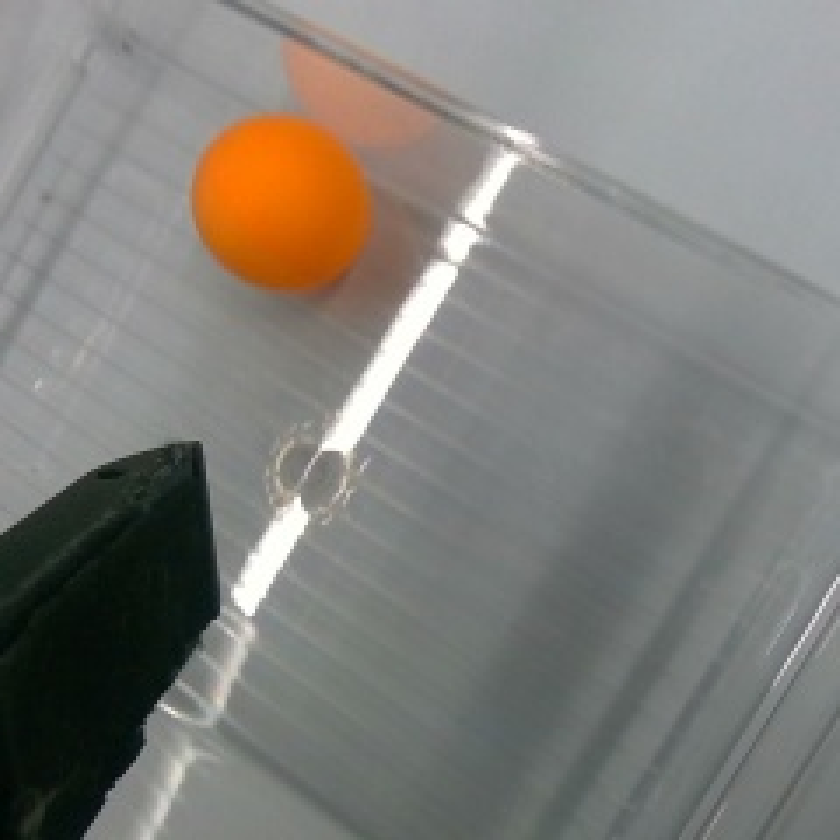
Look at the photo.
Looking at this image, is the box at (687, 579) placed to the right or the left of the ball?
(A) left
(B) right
B
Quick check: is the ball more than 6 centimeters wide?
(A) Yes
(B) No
B
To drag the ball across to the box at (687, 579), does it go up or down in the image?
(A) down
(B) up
A
